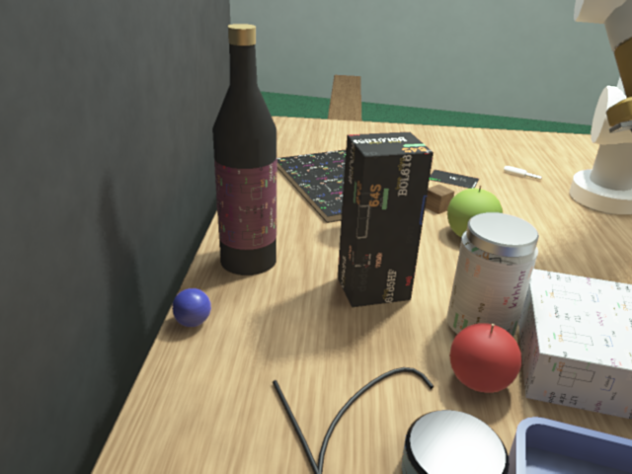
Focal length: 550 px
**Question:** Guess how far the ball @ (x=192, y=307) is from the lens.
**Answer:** 60.1 cm

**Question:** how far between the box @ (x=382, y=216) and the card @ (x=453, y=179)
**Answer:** 44.5 cm

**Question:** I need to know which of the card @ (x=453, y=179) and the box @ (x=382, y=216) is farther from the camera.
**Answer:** The card

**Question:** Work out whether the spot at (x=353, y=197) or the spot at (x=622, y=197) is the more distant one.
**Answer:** The spot at (x=622, y=197)

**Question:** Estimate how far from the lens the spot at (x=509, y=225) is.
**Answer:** 58.3 cm

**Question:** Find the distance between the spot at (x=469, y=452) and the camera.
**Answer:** 44.9 cm

